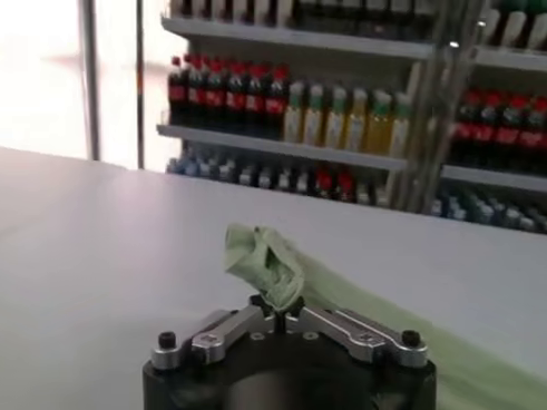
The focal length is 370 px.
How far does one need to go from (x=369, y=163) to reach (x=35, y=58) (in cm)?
190.9

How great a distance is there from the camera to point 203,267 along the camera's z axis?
38.0cm

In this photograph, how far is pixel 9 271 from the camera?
0.333m

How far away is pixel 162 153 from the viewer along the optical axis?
6.335 feet

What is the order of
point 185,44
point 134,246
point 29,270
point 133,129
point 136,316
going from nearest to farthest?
point 136,316, point 29,270, point 134,246, point 185,44, point 133,129

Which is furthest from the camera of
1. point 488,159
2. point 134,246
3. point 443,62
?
point 488,159

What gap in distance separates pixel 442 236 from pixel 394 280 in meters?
0.162

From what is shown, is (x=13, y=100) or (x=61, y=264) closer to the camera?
(x=61, y=264)

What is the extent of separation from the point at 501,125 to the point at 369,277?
3.525 ft

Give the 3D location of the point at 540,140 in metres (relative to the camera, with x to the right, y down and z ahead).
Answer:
(0.846, -0.202, 1.204)

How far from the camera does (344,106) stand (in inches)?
49.63

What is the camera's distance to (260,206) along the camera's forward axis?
544 millimetres

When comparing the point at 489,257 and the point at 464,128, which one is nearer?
the point at 489,257

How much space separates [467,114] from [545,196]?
1.826 feet

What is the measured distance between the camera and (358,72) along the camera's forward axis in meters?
1.500

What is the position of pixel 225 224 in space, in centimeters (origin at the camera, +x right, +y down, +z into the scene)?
(-6.3, 2.5, 47.7)

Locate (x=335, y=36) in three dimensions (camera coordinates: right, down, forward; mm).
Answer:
(193, -526, 1163)

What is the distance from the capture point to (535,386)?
0.278 metres

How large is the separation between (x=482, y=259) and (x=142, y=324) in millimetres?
417

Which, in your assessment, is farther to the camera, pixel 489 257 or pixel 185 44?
pixel 185 44

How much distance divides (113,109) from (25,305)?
1961 millimetres

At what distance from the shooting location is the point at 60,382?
23.4 centimetres

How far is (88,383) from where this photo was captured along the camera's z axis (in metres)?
0.237
